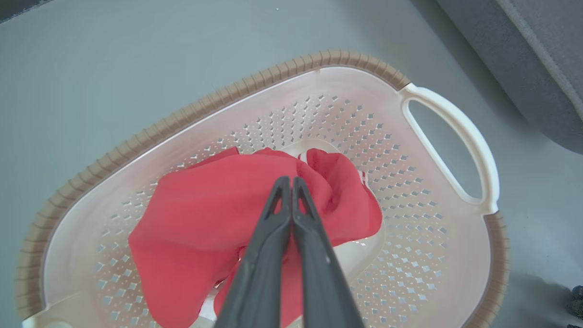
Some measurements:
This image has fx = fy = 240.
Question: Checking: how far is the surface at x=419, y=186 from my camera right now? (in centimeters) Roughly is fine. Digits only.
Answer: 22

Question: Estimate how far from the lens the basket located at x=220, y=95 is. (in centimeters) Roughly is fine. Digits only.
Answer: 17

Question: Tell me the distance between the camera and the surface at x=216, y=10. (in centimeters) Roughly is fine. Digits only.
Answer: 34

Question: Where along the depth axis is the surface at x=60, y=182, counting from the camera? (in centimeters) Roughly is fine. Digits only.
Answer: 27

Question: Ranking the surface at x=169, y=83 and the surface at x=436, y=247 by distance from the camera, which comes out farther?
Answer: surface at x=169, y=83

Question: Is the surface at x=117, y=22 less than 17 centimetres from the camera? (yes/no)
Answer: no

